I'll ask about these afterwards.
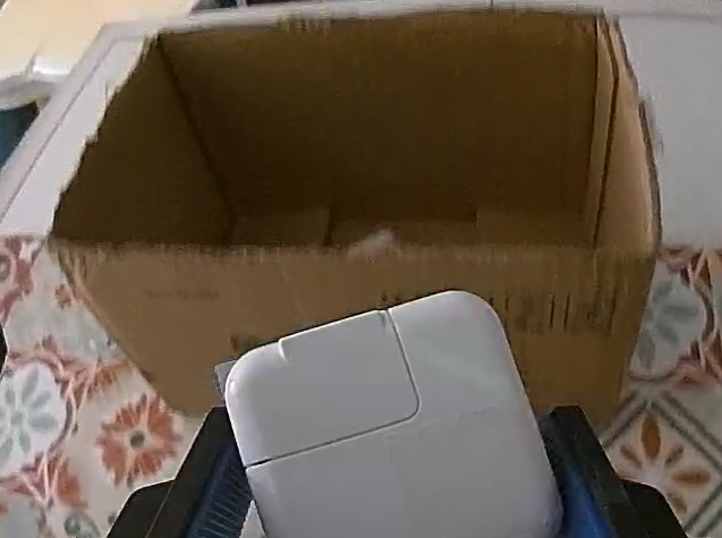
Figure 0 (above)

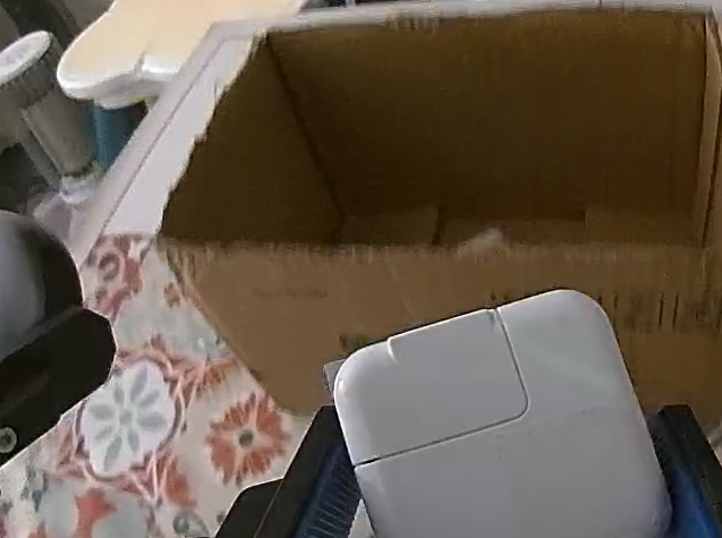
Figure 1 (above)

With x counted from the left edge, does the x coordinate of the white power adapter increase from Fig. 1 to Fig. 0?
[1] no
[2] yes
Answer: 1
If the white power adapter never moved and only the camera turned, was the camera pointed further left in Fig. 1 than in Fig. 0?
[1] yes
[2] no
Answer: 1
